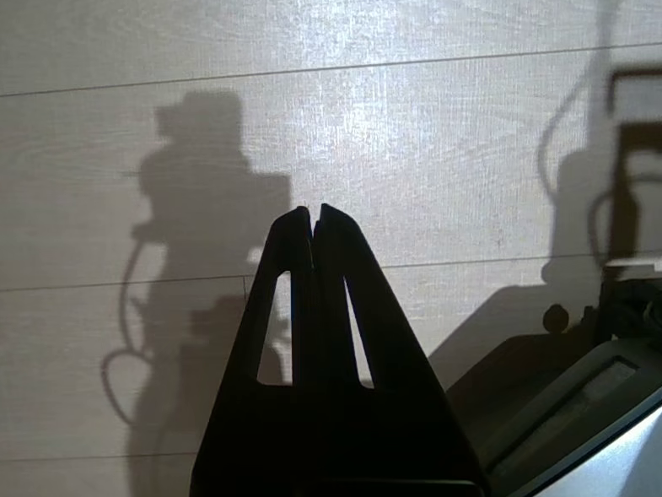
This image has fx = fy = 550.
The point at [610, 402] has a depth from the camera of 35.6 centimetres.
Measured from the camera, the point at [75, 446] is 57.3 centimetres away.
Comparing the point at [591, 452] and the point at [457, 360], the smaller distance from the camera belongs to the point at [591, 452].
